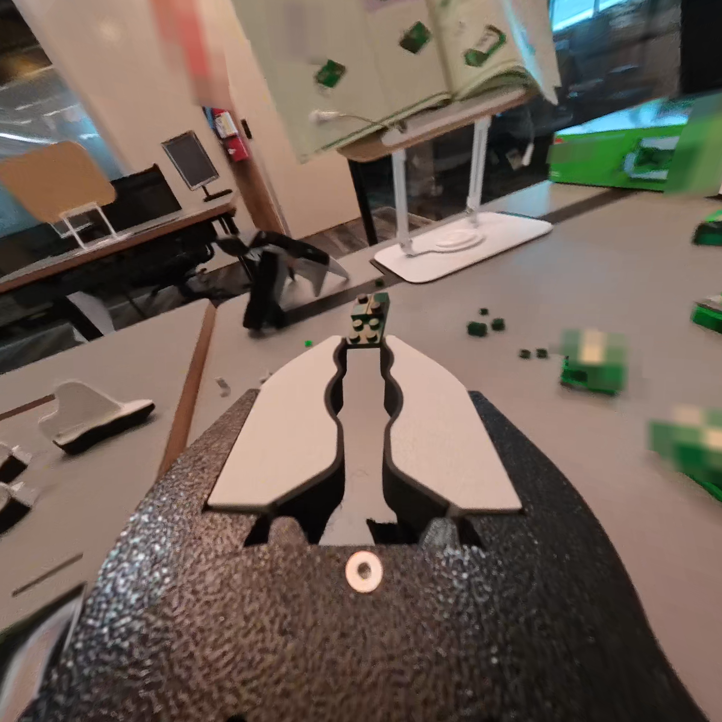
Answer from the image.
Query: Let me know the depth of pixel (278, 499).
Result: 64 millimeters
Query: Let me know the depth of the open instruction booklet seen at (430, 58).
Result: 306 millimeters
Query: Let me know the depth of the small dark green lego assembly seen at (368, 320).
Result: 142 millimeters
Query: Let me know the depth of pixel (185, 428).
Result: 284 millimeters
Query: Let me know the depth of pixel (309, 213).
Result: 3567 millimeters
